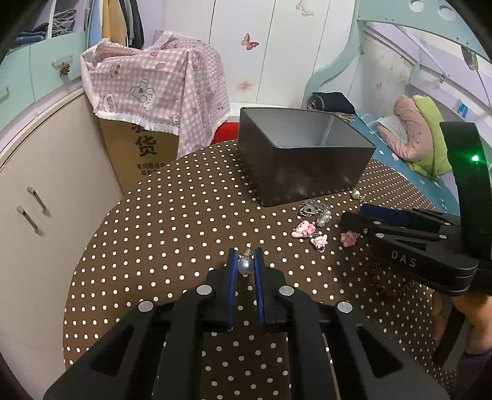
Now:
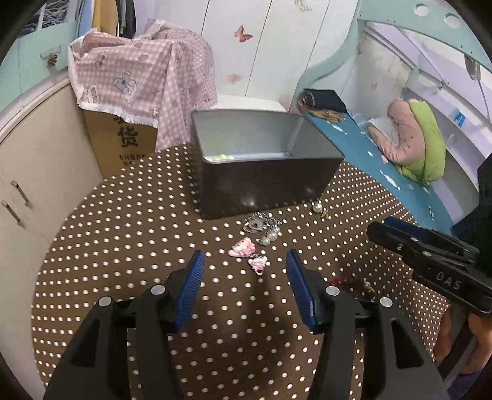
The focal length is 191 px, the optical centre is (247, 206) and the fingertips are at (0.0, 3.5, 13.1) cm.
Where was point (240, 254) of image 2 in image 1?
[304, 234]
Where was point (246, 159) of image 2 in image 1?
[304, 146]
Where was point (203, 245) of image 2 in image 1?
[267, 229]
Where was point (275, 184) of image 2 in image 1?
[325, 171]
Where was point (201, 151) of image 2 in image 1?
[268, 138]
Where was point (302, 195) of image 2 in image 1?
[341, 184]
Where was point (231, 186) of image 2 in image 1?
[286, 174]
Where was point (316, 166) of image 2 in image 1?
[357, 155]
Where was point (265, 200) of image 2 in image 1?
[313, 188]
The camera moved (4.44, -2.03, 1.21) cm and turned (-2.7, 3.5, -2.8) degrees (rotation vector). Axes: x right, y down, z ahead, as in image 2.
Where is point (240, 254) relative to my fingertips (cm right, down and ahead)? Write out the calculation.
In image 1: (304, 234)
Lens distortion: small
Without the rotation = (304, 234) rotated by (2.7, -3.5, 2.8) degrees = (290, 227)
Disparity in x = 290 - 240 = 50 px
Pixels from centre = 290 - 247 = 43 px
Depth = (focal length * move right - pixels from centre * move ahead) / disparity = (191 * 4.44 - 43 * 1.21) / 50 = (848.04 - 52.03) / 50 = 796.01 / 50 = 15.9 cm
Right of the camera = (x - centre x) * depth / focal length = (240 - 247) * 15.9 / 191 = -0.6 cm
Down from the camera = (y - centre y) * depth / focal length = (254 - 206) * 15.9 / 191 = 4.0 cm
Offset = (right, down, depth) - fingertips = (-0.6, 4.0, 15.9) - (0.0, 3.5, 13.1) = (-0.6, 0.5, 2.8) cm
Would the fingertips close on that exact spot? no
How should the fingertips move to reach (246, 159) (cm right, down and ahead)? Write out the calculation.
In image 1: (304, 146)
Lens distortion: too large to triangulate
Depth by eye ≈ 13.5 cm
Right of the camera = (x - centre x) * depth / focal length = (246 - 247) * 13.5 / 191 = -0.1 cm
Down from the camera = (y - centre y) * depth / focal length = (159 - 206) * 13.5 / 191 = -3.3 cm
Offset = (right, down, depth) - fingertips = (-0.1, -3.3, 13.5) - (0.0, 3.5, 13.1) = (-0.1, -6.8, 0.4) cm
Would the fingertips close on that exact spot? no
